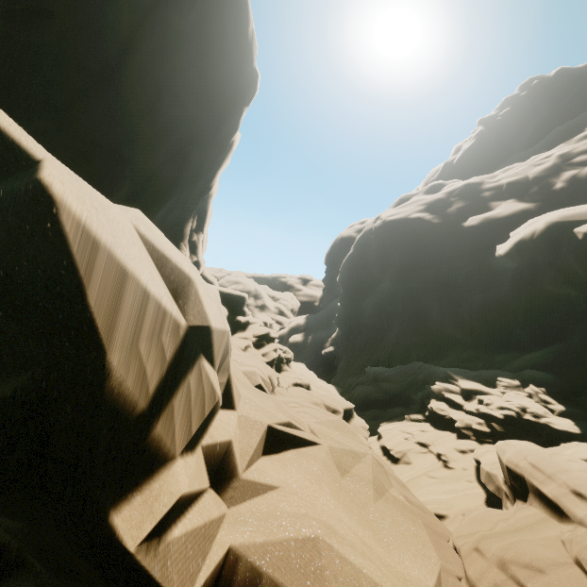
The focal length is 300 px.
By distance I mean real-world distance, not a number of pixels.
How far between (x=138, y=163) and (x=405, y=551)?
19.6 metres

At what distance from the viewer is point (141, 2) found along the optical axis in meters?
13.5

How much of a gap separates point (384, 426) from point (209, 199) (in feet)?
72.9

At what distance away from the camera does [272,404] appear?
411 centimetres

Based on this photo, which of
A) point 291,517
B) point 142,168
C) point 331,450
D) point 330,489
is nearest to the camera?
point 291,517

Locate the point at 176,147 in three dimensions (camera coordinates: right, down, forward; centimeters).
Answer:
(-694, -865, 1798)

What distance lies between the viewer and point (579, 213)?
21.1 meters

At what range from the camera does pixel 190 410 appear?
5.66 ft

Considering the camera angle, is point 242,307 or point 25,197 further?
point 242,307

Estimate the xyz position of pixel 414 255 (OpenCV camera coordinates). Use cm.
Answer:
(1561, -486, 3917)

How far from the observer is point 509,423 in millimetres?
16749

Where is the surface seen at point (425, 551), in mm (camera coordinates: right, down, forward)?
(1328, 2610, 3038)

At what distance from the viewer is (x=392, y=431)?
19.5 m

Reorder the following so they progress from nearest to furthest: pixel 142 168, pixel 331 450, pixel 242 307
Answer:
pixel 331 450, pixel 242 307, pixel 142 168

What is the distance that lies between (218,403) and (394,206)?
56.1 metres

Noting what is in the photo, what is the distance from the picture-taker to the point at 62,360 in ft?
3.41

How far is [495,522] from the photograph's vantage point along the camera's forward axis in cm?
950

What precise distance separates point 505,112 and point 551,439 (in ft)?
216

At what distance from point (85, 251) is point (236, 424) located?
243 cm

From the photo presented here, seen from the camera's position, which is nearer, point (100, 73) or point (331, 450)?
point (331, 450)

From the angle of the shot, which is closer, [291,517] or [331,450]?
[291,517]

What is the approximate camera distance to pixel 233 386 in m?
3.06

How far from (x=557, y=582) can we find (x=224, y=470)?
947 centimetres
